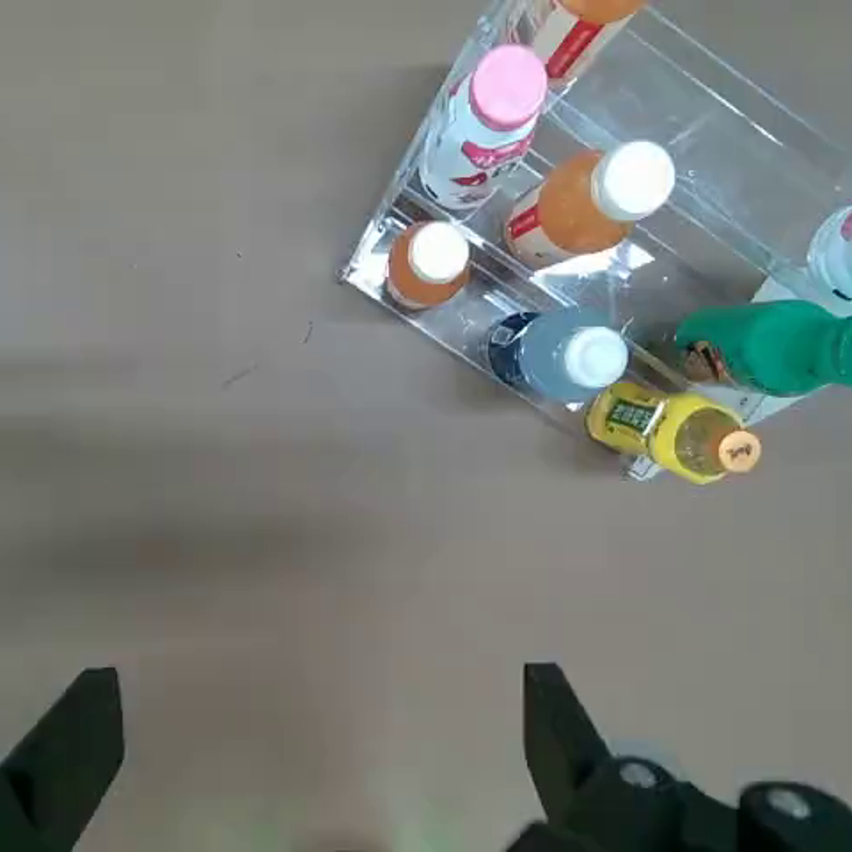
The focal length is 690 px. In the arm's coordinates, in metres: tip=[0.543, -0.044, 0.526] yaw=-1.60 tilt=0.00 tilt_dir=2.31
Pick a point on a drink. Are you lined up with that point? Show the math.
Drink: pixel (590, 199)
Spot straight below the gripper: (361, 421)
Error right in the image ~ 0.134 m
Error up in the image ~ 0.153 m
Image right, in the arm's axes = (cos(yaw), sin(yaw)) = (cos(-1.60), sin(-1.60)) = (-0.029, -1.000)
Image up, in the arm's axes = (-sin(yaw), cos(yaw)) = (1.000, -0.029)
Move = error right * image right + error up * image up = 0.134 * (-0.029, -1.000) + 0.153 * (1.000, -0.029) = (0.149, -0.138) m
Target = tip + move = (0.543, -0.044) + (0.149, -0.138) = (0.692, -0.182) m
Distance to move = sqrt(0.149**2 + (-0.138)**2) = 0.203 m
Lined up (within 0.02 m)? 0.203 >= 0.02, so no
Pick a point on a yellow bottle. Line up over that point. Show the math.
Yellow bottle: pixel (696, 439)
Spot straight below the gripper: (361, 421)
Error right in the image ~ 0.241 m
Error up in the image ~ 0.004 m
Image right, in the arm's axes = (cos(yaw), sin(yaw)) = (cos(-1.60), sin(-1.60)) = (-0.029, -1.000)
Image up, in the arm's axes = (-sin(yaw), cos(yaw)) = (1.000, -0.029)
Move = error right * image right + error up * image up = 0.241 * (-0.029, -1.000) + 0.004 * (1.000, -0.029) = (-0.003, -0.241) m
Target = tip + move = (0.543, -0.044) + (-0.003, -0.241) = (0.540, -0.285) m
Distance to move = sqrt((-0.003)**2 + (-0.241)**2) = 0.241 m
Lined up before moving (within 0.02 m)? 0.241 >= 0.02, so no
